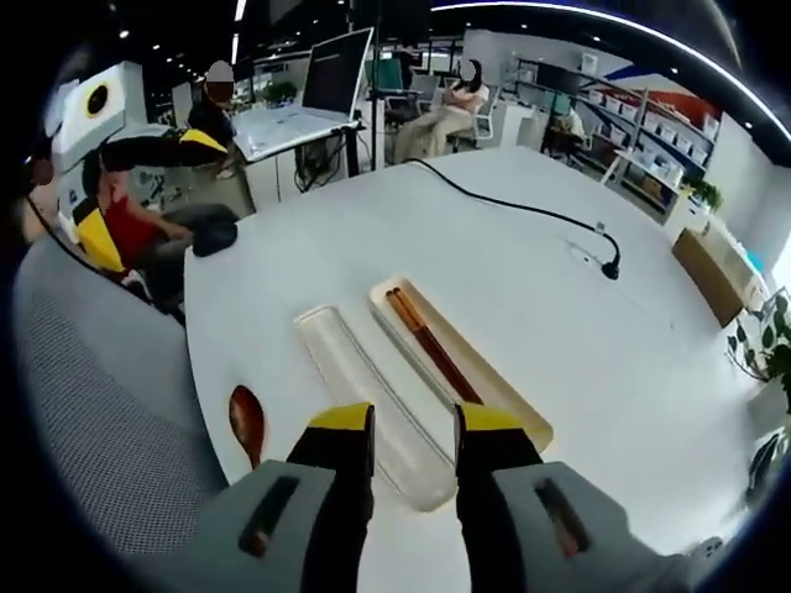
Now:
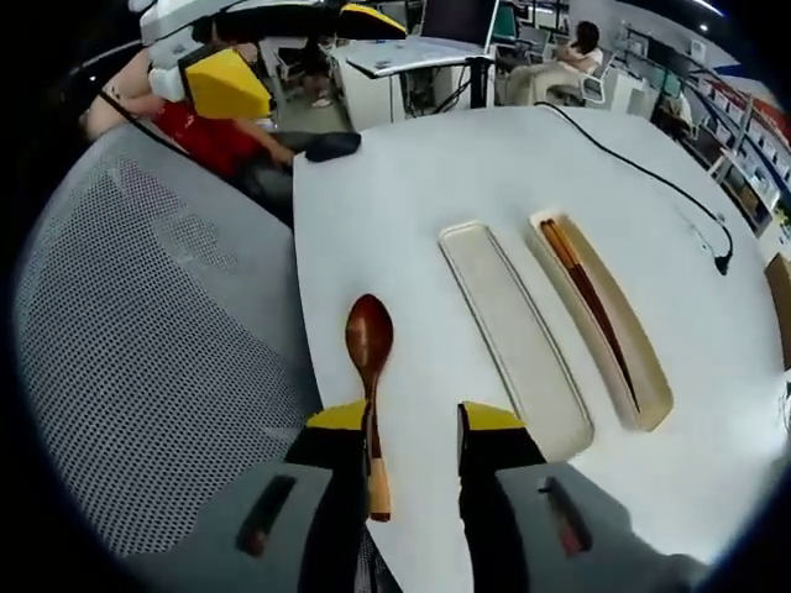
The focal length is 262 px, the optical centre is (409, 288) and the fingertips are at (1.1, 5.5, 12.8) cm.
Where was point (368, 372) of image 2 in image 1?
[251, 449]
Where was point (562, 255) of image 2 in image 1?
[408, 320]
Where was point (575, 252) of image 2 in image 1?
[420, 315]
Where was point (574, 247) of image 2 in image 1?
[419, 311]
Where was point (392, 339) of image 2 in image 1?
[263, 421]
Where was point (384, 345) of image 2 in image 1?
[258, 427]
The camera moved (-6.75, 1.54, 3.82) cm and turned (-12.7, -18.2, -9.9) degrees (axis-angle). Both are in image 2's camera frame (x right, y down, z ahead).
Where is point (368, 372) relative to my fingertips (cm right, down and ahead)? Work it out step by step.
Match in image 1: (251, 449)
Lens distortion: too large to triangulate
Depth by eye ≈ 19.1 cm
Right of the camera ≈ -3.1 cm
Down from the camera ≈ 6.4 cm
Offset = (right, down, depth) − fingertips = (-3.1, 6.4, 19.1) − (1.1, 5.5, 12.8) = (-4.2, 0.9, 6.3) cm
Is that point where the fingertips would close? no
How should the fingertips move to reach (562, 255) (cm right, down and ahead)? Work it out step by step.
Match in image 1: (408, 320)
Lens distortion: too large to triangulate
Depth by eye ≈ 22.9 cm
Right of the camera ≈ 15.4 cm
Down from the camera ≈ -3.3 cm
Offset = (right, down, depth) − fingertips = (15.4, -3.3, 22.9) − (1.1, 5.5, 12.8) = (14.3, -8.8, 10.1) cm
Is that point where the fingertips would close? no
